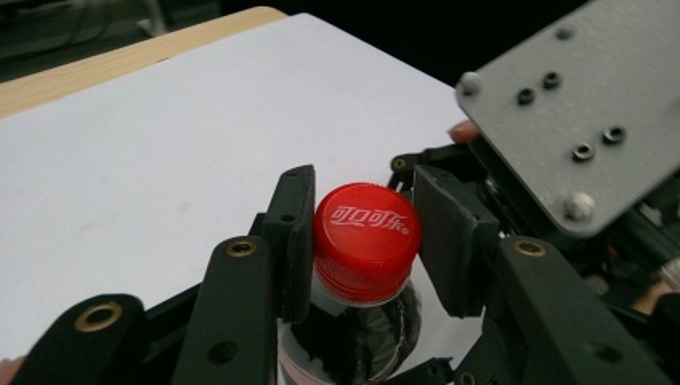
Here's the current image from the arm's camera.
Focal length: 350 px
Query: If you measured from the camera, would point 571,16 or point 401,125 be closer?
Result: point 571,16
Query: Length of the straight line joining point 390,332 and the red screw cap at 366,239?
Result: 5.9 centimetres
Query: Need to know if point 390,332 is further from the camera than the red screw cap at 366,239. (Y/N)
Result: Y
